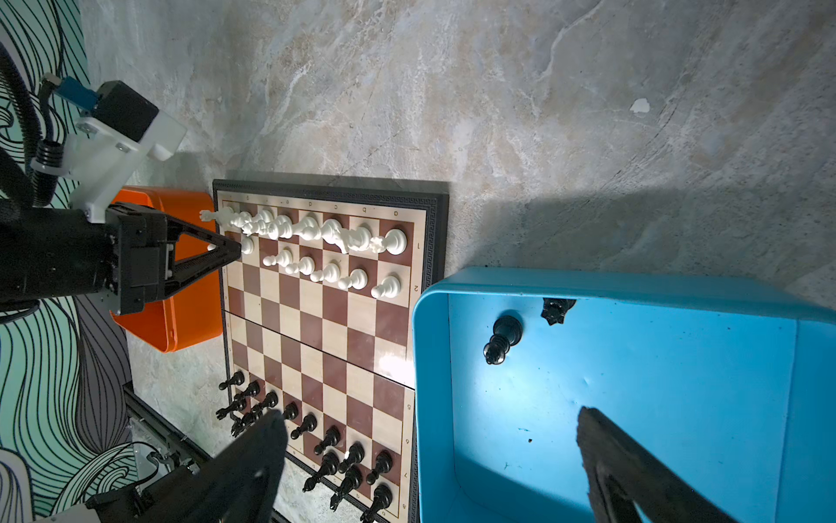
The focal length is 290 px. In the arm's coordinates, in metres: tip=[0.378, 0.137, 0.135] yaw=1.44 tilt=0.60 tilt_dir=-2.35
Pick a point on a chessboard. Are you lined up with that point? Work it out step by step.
Chessboard: pixel (315, 340)
Going straight down, the gripper lands at: (511, 317)
Gap right in the picture ~ -0.185 m
Gap up in the picture ~ -0.049 m
Picture right, in the arm's axes = (cos(yaw), sin(yaw)) = (cos(1.44), sin(1.44)) = (0.130, 0.991)
Picture up, in the arm's axes = (-sin(yaw), cos(yaw)) = (-0.991, 0.130)
Move = gap right * picture right + gap up * picture up = -0.185 * (0.130, 0.991) + (-0.049) * (-0.991, 0.130) = (0.025, -0.190) m
Goal = tip + move = (0.378, 0.137) + (0.025, -0.190) = (0.403, -0.053) m
Distance to move = sqrt(0.025**2 + (-0.190)**2) = 0.192 m
Lined up (within 0.02 m)? 0.192 >= 0.02, so no
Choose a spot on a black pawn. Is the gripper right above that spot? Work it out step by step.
Black pawn: pixel (506, 336)
Going straight down, the gripper lands at: (511, 317)
Gap right in the picture ~ 0.001 m
Gap up in the picture ~ -0.008 m
Picture right, in the arm's axes = (cos(yaw), sin(yaw)) = (cos(1.44), sin(1.44)) = (0.130, 0.991)
Picture up, in the arm's axes = (-sin(yaw), cos(yaw)) = (-0.991, 0.130)
Move = gap right * picture right + gap up * picture up = 0.001 * (0.130, 0.991) + (-0.008) * (-0.991, 0.130) = (0.008, 0.000) m
Goal = tip + move = (0.378, 0.137) + (0.008, 0.000) = (0.386, 0.137) m
Distance to move = sqrt(0.008**2 + 0.000**2) = 0.008 m
Lined up (within 0.02 m)? 0.008 < 0.02, so yes
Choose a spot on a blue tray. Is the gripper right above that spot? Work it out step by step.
Blue tray: pixel (703, 360)
Going straight down, the gripper lands at: (511, 317)
Gap right in the picture ~ 0.102 m
Gap up in the picture ~ -0.010 m
Picture right, in the arm's axes = (cos(yaw), sin(yaw)) = (cos(1.44), sin(1.44)) = (0.130, 0.991)
Picture up, in the arm's axes = (-sin(yaw), cos(yaw)) = (-0.991, 0.130)
Move = gap right * picture right + gap up * picture up = 0.102 * (0.130, 0.991) + (-0.010) * (-0.991, 0.130) = (0.023, 0.100) m
Goal = tip + move = (0.378, 0.137) + (0.023, 0.100) = (0.401, 0.237) m
Distance to move = sqrt(0.023**2 + 0.100**2) = 0.103 m
Lined up (within 0.02 m)? 0.103 >= 0.02, so no
